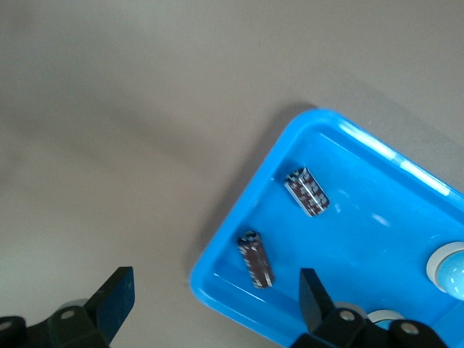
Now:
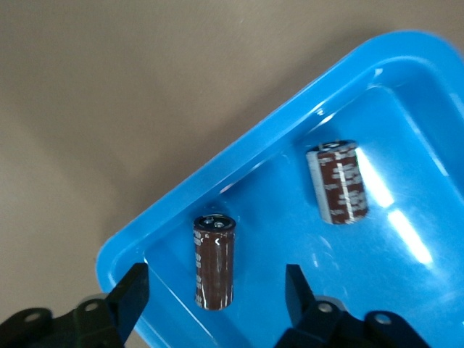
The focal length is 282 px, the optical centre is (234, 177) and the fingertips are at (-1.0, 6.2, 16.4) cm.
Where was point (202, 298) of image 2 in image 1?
[256, 283]
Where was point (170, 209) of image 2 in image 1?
[220, 240]
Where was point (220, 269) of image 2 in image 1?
[261, 263]
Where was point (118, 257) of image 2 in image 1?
[201, 277]
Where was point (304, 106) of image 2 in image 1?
[273, 161]
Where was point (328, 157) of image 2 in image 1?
[295, 184]
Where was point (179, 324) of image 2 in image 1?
[248, 303]
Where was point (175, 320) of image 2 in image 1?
[244, 302]
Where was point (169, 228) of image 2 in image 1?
[223, 251]
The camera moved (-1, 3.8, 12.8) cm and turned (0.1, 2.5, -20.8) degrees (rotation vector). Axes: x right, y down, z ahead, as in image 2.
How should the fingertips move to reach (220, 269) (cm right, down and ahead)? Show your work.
Match in image 1: (261, 263)
Lens distortion: small
Without the rotation = (261, 263) rotated by (-0.1, -2.5, 20.8) degrees = (217, 265)
Parallax in y = 265 - 269 = -4 px, too small to triangulate
Depth by eye: about 18.7 cm
Right of the camera = (x - centre x) * depth / focal length = (220 - 234) * 18.7 / 282 = -0.9 cm
Down from the camera = (y - centre y) * depth / focal length = (269 - 177) * 18.7 / 282 = 6.1 cm
From the fingertips = (right, down, depth) - fingertips = (-0.9, 6.1, 18.7) - (-1.0, 6.2, 16.4) = (0.1, -0.1, 2.3) cm
Would the fingertips close on that exact spot? no
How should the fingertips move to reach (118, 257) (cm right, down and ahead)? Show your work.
Match in image 1: (201, 277)
Lens distortion: small
Without the rotation = (201, 277) rotated by (-0.1, -2.5, 20.8) degrees = (155, 258)
Parallax in x = 155 - 118 = 37 px
Pixels from centre = 155 - 234 = -79 px
Depth = (focal length * move right - pixels from centre * move ahead) / parallax = (282 * (-1) - (-79) * 12.8) / 37 = (-282 - (-1011.2)) / 37 = 729.2 / 37 = 19.7 cm
Right of the camera = (x - centre x) * depth / focal length = (118 - 234) * 19.7 / 282 = -8.1 cm
Down from the camera = (y - centre y) * depth / focal length = (257 - 177) * 19.7 / 282 = 5.6 cm
From the fingertips = (right, down, depth) - fingertips = (-8.1, 5.6, 19.7) - (-1.0, 6.2, 16.4) = (-7.1, -0.6, 3.3) cm
Would the fingertips close on that exact spot? no
